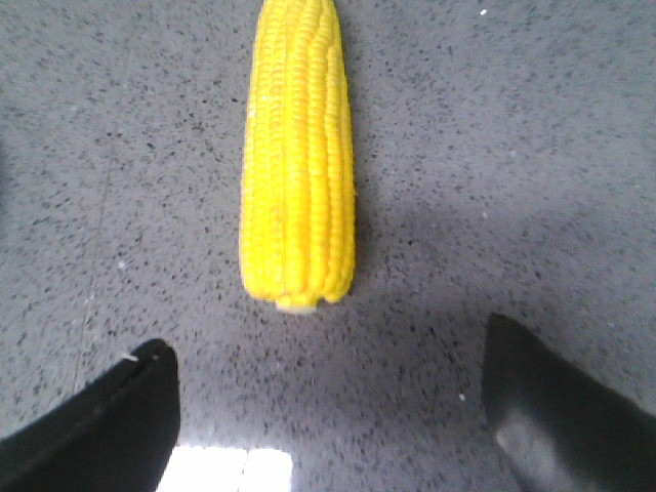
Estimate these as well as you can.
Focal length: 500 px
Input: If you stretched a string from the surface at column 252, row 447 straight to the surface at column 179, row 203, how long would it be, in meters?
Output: 0.121m
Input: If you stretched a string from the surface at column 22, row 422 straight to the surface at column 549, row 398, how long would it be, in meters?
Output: 0.230m
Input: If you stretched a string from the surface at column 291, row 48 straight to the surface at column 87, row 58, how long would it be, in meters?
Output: 0.122m
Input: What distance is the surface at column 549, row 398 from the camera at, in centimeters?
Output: 8.8cm
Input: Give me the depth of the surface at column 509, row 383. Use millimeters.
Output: 104mm
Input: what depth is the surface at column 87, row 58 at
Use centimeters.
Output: 27.4cm
